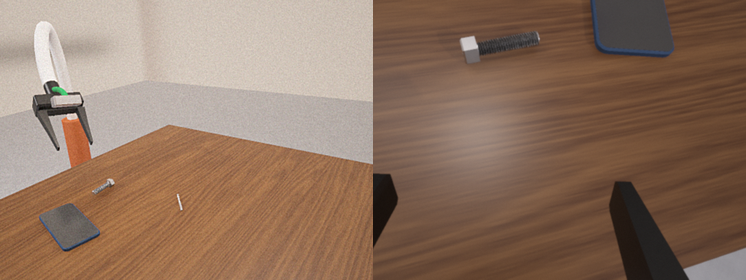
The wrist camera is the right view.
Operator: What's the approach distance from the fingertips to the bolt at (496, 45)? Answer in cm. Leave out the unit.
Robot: 13.2
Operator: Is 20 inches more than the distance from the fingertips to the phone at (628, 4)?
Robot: yes
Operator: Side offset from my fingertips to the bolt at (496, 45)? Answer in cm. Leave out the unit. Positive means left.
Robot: 2.0
